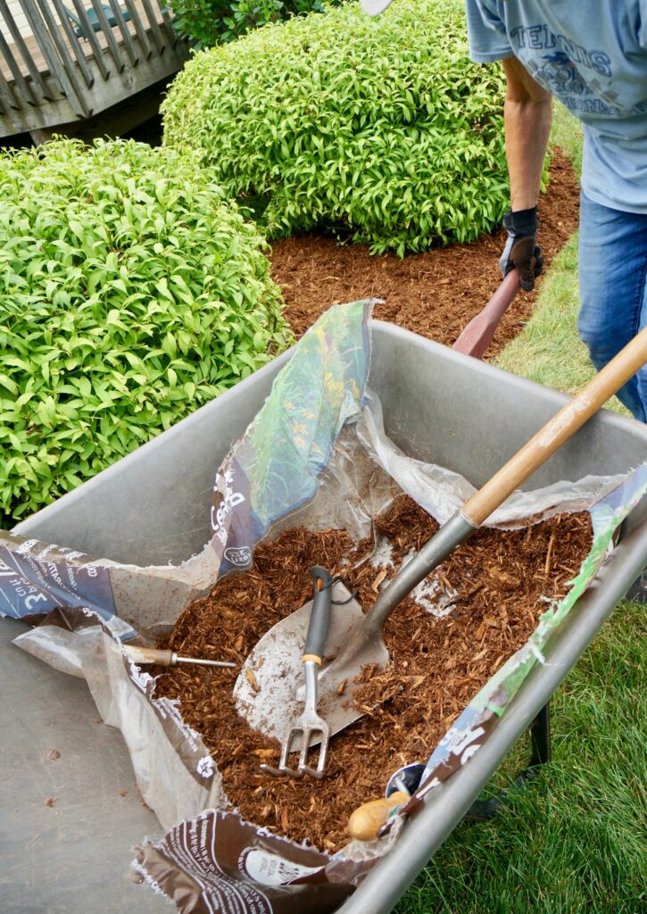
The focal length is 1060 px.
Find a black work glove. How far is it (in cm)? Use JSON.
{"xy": [522, 245], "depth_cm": 181.7}
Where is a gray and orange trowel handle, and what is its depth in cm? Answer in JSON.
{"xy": [319, 615], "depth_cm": 152.7}
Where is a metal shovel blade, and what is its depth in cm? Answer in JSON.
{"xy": [286, 672], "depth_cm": 153.2}
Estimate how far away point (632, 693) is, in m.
1.74
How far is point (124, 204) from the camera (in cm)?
187.7
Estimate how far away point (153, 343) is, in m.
1.82
